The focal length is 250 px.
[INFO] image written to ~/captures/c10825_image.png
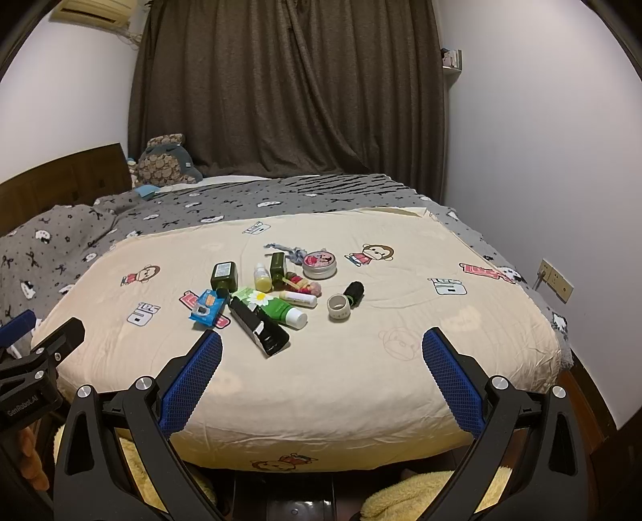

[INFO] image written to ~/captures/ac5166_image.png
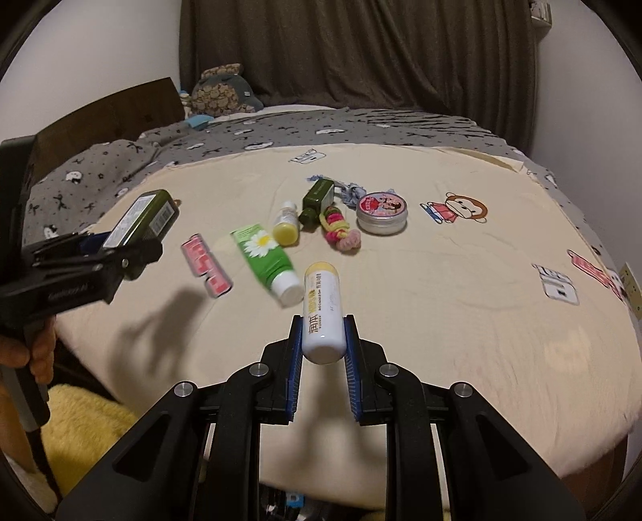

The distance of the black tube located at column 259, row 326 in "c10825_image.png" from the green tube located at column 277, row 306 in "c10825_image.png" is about 7.2 centimeters.
